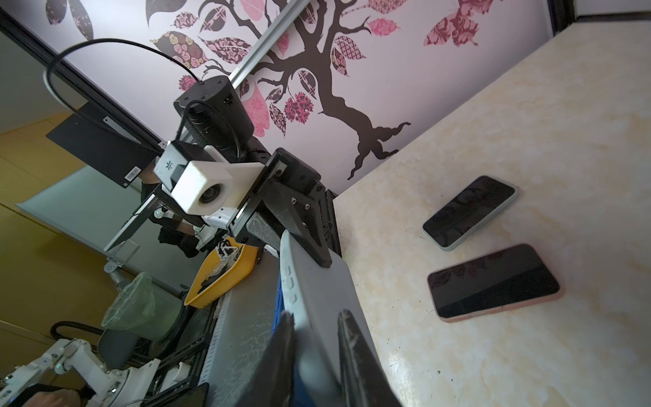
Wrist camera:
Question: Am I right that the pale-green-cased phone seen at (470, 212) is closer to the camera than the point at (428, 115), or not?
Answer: yes

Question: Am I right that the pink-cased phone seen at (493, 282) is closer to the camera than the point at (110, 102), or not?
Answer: yes

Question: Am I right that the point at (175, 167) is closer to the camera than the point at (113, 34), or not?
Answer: yes

